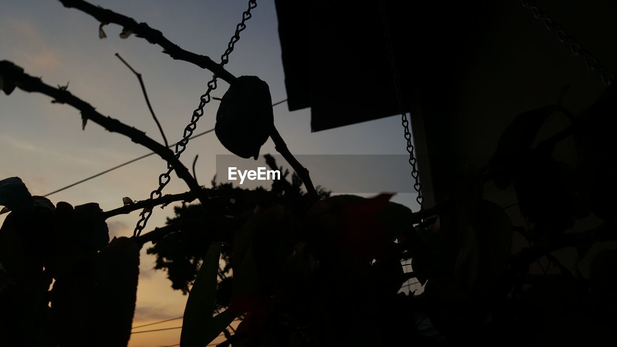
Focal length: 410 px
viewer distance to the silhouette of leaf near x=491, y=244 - 325 millimetres.
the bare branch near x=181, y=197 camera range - 409 millimetres.
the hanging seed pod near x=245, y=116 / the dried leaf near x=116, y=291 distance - 187 millimetres.
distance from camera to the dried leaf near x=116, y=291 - 285 millimetres.
